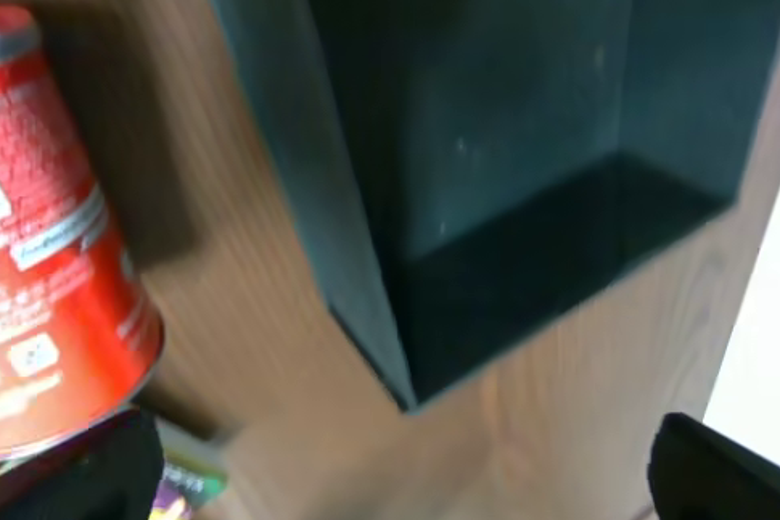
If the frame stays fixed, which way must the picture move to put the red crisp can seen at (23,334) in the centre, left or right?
Right

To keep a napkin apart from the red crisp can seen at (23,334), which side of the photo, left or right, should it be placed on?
Right

